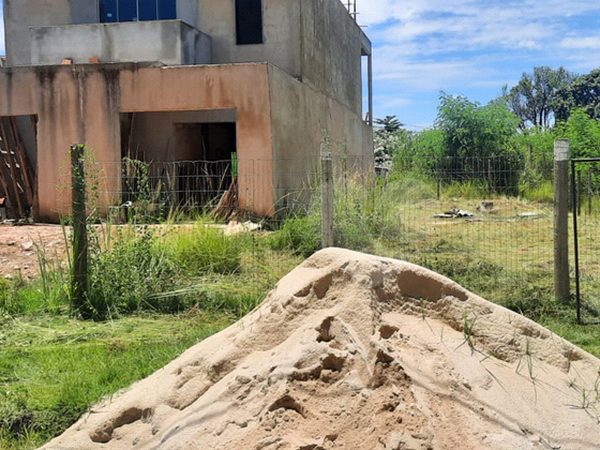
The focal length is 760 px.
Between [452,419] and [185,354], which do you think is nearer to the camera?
[452,419]

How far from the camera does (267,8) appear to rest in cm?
1839

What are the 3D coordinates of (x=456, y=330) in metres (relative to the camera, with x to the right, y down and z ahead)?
(1.00, 0.67, 4.76)

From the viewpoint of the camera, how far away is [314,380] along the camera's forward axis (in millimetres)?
4038

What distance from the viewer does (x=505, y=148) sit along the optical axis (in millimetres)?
26566

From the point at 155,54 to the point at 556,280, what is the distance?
1185 cm

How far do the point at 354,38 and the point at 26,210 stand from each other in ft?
41.7

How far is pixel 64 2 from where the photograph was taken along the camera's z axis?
63.9ft

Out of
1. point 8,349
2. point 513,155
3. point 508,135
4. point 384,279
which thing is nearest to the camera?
point 384,279

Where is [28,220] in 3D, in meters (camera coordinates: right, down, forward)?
(-5.68, -0.10, 16.61)

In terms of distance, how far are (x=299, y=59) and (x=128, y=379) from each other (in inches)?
541

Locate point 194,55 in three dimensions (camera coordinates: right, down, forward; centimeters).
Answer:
(-240, -391, 1782)

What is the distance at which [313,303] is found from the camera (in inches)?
186

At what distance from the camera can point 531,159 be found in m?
11.0

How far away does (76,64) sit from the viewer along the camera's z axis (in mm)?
16096

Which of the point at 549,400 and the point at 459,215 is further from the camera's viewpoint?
the point at 459,215

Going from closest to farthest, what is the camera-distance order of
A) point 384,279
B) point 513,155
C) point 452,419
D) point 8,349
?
point 452,419 < point 384,279 < point 8,349 < point 513,155

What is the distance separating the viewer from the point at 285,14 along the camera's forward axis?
60.2 feet

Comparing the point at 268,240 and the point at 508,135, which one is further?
the point at 508,135

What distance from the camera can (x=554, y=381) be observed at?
14.7 feet

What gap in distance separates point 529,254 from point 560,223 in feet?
11.5

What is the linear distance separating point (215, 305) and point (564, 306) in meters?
3.66

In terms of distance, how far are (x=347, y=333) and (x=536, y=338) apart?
1.38m
